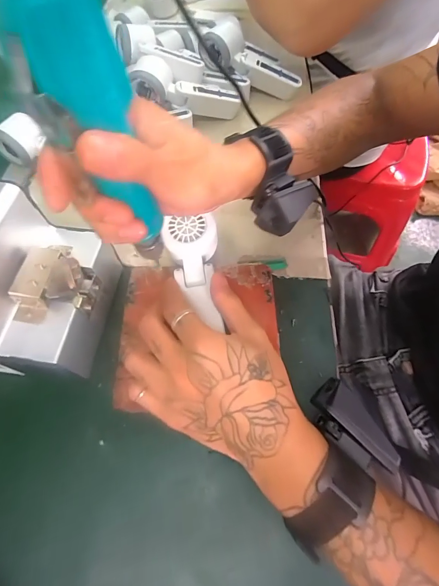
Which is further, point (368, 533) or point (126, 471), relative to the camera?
point (126, 471)

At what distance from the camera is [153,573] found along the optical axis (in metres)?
0.310

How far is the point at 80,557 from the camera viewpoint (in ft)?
1.007

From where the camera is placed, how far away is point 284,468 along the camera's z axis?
10.12 inches

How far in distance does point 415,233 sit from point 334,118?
1.071 metres

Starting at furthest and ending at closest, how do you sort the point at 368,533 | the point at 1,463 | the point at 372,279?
the point at 372,279
the point at 1,463
the point at 368,533

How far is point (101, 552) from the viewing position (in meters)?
0.310

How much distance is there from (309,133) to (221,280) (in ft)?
0.519

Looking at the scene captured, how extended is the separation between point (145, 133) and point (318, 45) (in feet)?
1.246

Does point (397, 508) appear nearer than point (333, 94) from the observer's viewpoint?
Yes

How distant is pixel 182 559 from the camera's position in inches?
12.31

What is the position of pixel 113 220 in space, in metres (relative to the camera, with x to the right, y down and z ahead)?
(-0.063, -0.047, 0.195)

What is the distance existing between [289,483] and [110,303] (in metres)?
0.221

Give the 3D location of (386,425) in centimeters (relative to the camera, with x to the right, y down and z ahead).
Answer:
(20.0, 14.3, 44.1)

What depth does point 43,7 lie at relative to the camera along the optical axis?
3.90 inches

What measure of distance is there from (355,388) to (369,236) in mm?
799

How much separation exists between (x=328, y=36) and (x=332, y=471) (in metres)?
0.489

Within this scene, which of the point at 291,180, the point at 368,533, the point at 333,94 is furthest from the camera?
the point at 333,94

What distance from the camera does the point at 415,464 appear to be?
0.416m

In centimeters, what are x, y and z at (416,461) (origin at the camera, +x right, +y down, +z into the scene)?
(21.9, 17.1, 41.7)

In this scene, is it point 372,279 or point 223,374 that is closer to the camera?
point 223,374

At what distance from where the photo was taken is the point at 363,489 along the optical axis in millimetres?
256

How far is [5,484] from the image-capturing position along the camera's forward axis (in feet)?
1.077
